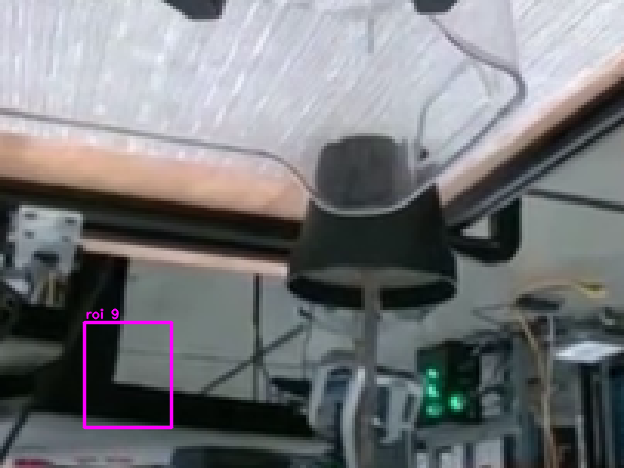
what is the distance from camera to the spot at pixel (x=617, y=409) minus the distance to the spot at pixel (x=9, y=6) ~425 centimetres.
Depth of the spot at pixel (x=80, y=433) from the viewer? ~120 centimetres.
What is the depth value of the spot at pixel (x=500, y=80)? ~34 centimetres.
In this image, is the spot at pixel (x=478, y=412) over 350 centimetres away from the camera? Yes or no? Yes.
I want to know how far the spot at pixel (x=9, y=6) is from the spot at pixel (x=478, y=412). ~479 centimetres.
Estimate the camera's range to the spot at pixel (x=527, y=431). ~472 centimetres.
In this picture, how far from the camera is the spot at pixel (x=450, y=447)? ~515 centimetres.
